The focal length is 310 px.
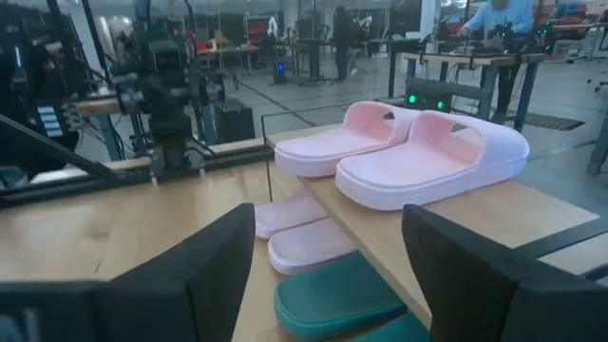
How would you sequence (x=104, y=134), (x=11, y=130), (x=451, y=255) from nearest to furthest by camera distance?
(x=451, y=255) → (x=11, y=130) → (x=104, y=134)

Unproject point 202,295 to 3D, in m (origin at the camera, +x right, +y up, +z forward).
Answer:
(-0.021, -0.026, 0.063)

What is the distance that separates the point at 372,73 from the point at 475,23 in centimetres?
202.0

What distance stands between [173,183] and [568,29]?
17.037 ft

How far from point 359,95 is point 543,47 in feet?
7.005

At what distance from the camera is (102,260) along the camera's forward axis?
46.5 cm

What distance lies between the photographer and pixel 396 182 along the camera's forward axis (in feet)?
0.888

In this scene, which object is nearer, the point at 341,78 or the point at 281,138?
the point at 281,138

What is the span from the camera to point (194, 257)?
67 mm

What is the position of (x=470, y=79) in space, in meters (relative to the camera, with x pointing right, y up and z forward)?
(1.769, 0.961, 3.241)

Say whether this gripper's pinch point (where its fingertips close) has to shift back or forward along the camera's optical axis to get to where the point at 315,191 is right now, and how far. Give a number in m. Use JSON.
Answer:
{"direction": "forward", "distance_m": 0.214}

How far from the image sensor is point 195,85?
55.3 centimetres

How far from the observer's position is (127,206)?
62.3 cm

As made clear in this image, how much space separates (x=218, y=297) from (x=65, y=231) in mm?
637

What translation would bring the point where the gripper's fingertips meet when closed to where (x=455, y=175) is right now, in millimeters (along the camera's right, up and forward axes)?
(132, 13, 180)

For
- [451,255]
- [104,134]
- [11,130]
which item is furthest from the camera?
[104,134]

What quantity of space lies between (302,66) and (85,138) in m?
3.343

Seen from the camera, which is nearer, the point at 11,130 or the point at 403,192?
the point at 403,192

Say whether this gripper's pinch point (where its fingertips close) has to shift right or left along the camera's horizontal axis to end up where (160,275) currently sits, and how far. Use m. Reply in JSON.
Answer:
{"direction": "left", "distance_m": 0.039}

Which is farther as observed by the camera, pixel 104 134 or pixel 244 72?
pixel 244 72

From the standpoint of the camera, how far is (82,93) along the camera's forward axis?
191.4 centimetres

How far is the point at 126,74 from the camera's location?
538 mm

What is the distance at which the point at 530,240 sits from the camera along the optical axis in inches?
9.29

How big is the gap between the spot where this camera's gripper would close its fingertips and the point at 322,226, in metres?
0.373

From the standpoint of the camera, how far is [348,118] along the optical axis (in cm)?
43.1

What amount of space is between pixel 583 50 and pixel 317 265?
17.939 feet

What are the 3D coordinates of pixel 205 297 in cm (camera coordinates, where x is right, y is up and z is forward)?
(-2.1, -2.7, 6.4)
